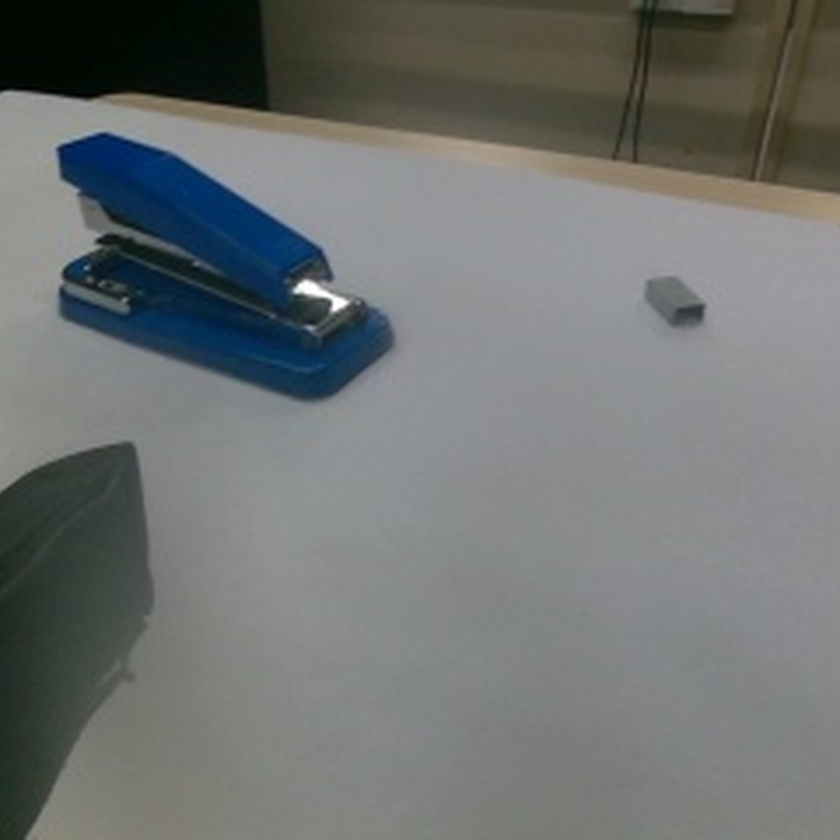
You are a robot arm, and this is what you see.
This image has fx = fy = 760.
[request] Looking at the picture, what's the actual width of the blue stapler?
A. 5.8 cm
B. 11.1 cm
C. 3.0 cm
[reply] A. 5.8 cm
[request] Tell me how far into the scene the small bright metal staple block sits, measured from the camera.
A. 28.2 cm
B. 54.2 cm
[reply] A. 28.2 cm
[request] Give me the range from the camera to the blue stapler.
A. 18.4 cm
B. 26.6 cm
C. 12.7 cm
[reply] B. 26.6 cm
